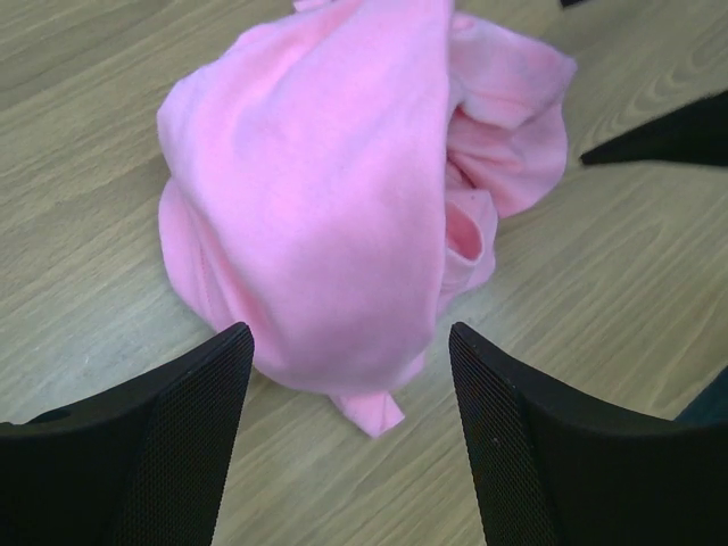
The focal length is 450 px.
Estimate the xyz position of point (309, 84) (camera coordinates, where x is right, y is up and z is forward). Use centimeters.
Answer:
(-2.4, 8.0, 18.3)

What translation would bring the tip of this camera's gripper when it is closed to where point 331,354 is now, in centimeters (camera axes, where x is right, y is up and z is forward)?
(-0.9, -1.6, 4.1)

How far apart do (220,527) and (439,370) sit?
0.148 m

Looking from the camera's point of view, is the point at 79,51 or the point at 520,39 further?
the point at 520,39

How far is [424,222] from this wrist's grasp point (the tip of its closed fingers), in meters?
0.051

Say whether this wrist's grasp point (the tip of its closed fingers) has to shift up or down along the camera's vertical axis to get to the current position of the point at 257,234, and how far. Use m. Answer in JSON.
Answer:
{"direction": "up", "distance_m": 0.034}

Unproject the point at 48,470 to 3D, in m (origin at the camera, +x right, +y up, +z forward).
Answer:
(-0.041, -0.025, 0.057)

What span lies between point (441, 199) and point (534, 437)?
0.111 m

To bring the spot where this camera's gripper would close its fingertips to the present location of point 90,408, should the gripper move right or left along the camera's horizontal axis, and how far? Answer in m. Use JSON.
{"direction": "left", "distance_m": 0.045}

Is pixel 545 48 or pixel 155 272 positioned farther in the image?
pixel 545 48

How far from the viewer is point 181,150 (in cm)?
18.9

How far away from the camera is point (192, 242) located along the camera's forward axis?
214mm

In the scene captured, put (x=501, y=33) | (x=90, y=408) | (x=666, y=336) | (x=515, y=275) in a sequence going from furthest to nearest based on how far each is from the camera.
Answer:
(x=666, y=336), (x=515, y=275), (x=501, y=33), (x=90, y=408)

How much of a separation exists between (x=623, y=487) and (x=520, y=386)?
0.039 metres

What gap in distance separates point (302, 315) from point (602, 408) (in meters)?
0.125

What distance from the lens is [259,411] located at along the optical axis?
0.242m

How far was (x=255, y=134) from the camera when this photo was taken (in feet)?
0.603

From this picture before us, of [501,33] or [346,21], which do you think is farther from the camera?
[501,33]

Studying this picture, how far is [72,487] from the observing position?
0.061 m

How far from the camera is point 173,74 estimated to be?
9.46 inches

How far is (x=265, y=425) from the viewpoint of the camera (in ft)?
0.794

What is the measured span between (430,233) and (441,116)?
0.150 feet

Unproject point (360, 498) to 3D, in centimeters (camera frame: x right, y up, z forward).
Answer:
(-0.4, -12.5, 25.2)

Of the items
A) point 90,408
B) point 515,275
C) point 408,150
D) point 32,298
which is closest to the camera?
point 90,408

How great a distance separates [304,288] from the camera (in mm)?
179

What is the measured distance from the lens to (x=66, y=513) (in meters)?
0.062

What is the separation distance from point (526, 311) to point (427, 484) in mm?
122
